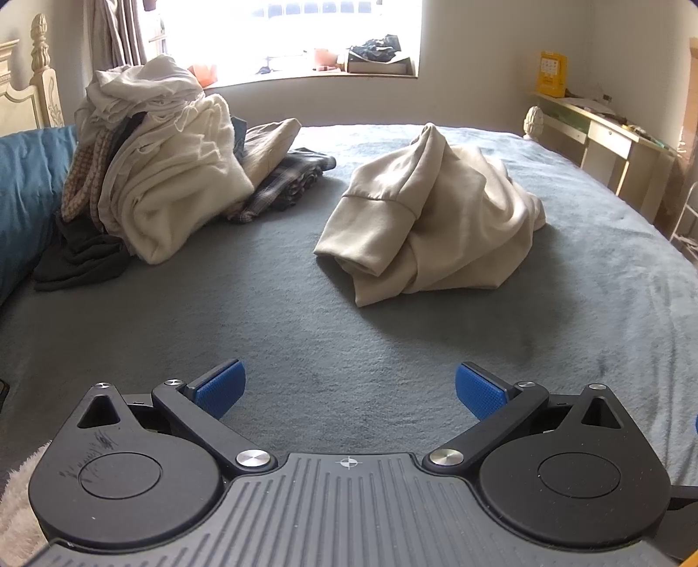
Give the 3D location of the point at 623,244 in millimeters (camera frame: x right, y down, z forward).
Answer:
(538, -86, 466)

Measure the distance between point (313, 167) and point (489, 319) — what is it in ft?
1.32

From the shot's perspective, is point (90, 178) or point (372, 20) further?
point (372, 20)

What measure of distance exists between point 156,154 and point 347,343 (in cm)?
37.4

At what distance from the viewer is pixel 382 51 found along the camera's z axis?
4.792ft

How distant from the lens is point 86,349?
29.6cm

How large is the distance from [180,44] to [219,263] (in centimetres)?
232.8

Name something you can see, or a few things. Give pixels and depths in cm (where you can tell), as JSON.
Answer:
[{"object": "grey bed cover", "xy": [306, 332], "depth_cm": 32.8}, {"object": "blue pillow", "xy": [26, 192]}, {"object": "window sill", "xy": [304, 73]}, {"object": "crumpled beige sweatshirt", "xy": [432, 218], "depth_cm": 35.7}]

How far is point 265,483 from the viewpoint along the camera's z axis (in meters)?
0.05

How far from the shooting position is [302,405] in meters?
0.27

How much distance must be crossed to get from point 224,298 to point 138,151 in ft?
0.81

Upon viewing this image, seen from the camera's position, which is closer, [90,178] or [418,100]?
[90,178]

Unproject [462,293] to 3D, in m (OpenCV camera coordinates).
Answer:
(0.132, 0.008, 0.369)

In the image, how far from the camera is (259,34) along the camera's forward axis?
64.98 inches

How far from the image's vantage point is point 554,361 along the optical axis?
29.0 centimetres

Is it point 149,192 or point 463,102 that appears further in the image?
point 463,102

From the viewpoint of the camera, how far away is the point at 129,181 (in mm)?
370

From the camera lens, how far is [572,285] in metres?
0.38
